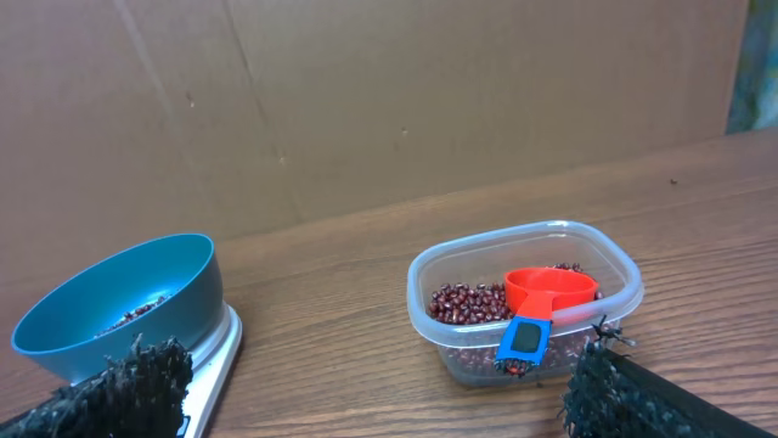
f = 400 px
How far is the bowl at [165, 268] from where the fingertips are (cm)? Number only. 41.9
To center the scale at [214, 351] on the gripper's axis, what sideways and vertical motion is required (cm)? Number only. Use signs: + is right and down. [-16.1, 19.5]
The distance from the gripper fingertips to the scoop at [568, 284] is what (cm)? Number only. 24.4
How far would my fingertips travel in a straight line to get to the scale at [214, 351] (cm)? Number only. 32.8
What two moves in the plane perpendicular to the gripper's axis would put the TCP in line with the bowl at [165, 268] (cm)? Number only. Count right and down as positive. [-24.6, 16.1]
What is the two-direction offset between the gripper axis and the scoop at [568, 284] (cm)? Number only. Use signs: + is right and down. [13.6, 9.7]
